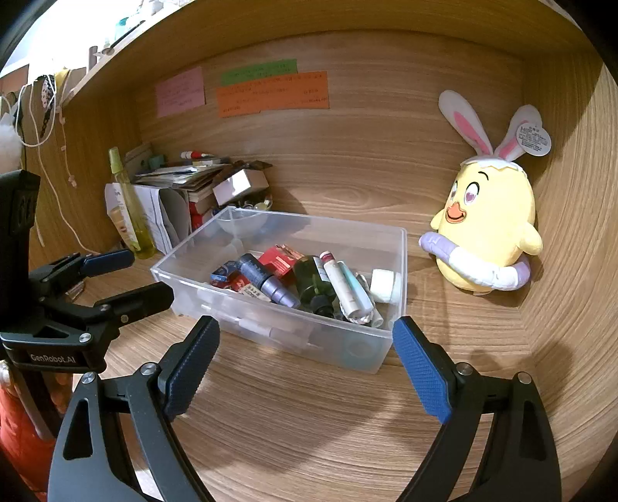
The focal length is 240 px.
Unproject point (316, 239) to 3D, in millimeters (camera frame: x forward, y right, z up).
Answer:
(321, 16, 23)

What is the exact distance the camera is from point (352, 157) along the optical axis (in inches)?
13.97

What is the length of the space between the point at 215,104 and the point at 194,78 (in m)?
0.083

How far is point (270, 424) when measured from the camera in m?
0.167

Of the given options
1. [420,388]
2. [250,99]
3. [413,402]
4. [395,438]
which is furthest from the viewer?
[250,99]

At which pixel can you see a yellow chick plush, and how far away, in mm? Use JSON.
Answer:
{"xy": [491, 232], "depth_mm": 199}

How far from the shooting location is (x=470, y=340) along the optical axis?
211mm

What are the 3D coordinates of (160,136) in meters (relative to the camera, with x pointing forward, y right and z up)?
(0.428, -0.334, 0.277)

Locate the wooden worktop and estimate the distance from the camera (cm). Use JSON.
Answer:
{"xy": [309, 425], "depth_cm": 16.5}

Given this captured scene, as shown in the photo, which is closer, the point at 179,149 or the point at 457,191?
the point at 457,191

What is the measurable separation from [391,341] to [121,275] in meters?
0.449

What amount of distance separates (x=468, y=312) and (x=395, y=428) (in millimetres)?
176

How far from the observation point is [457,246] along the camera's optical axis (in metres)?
0.224

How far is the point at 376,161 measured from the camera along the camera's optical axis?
0.346 meters

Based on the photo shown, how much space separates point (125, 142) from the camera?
398 millimetres

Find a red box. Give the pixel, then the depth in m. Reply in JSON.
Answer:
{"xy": [280, 261], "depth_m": 0.307}

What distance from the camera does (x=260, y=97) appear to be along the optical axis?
0.336 m

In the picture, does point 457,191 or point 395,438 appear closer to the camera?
point 395,438

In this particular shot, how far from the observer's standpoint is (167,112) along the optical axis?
39.0 centimetres

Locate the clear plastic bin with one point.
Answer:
[400,270]

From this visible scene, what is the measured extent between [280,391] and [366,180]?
1.077 feet
